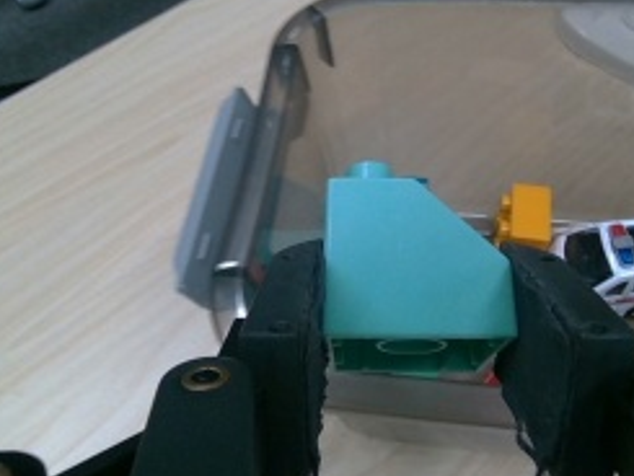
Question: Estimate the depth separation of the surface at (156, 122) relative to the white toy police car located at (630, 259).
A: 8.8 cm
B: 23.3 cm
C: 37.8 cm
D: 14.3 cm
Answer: D

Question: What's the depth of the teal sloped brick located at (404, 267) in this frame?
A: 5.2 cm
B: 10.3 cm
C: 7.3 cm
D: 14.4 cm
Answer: B

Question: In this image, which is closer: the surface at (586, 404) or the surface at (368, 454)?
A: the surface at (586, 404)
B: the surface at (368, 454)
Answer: A

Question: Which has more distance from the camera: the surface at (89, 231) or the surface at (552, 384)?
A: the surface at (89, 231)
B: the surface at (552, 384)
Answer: A

